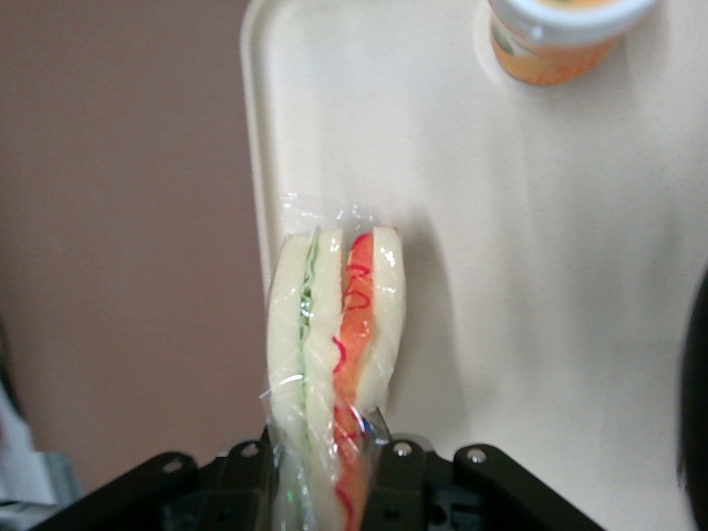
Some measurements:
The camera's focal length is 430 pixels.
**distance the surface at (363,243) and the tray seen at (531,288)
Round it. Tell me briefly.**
4 inches or so.

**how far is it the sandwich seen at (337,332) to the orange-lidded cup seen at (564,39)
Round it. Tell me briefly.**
I'd say 4 inches.

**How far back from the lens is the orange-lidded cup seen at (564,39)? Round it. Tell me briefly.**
It's about 5 inches away.

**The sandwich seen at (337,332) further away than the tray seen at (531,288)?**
No

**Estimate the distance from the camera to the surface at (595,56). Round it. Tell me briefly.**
6 inches or so.

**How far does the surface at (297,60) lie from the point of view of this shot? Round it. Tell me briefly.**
Around 9 inches.

